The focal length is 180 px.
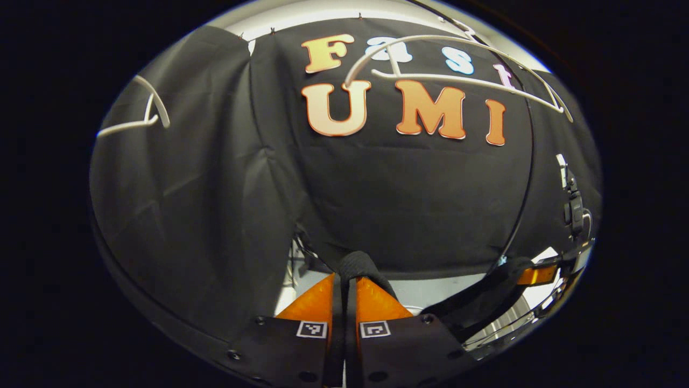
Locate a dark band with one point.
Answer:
(474, 299)

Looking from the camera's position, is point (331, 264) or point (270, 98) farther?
point (331, 264)

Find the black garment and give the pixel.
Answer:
(357, 263)

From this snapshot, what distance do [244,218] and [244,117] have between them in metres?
0.60

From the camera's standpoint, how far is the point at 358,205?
0.98m

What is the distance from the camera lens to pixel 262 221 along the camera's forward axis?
87.4 centimetres

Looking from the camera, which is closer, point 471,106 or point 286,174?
point 471,106

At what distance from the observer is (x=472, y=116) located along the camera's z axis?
61.5 cm

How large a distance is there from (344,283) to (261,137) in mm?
996

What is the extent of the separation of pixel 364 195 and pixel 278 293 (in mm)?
931

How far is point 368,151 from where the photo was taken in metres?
0.83

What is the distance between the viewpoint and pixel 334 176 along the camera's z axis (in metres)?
0.94

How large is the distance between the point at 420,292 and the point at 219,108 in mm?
1773

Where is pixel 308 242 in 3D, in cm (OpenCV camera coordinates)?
(-25.9, 37.6, 117.3)

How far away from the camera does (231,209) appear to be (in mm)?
650

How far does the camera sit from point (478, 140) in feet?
2.16

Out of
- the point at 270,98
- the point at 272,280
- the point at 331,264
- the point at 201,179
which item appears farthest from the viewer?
the point at 331,264

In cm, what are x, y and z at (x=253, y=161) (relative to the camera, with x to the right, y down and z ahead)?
(-49.0, -20.9, 81.2)

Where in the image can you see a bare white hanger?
(442, 37)

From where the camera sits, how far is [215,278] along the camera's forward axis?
1.558ft
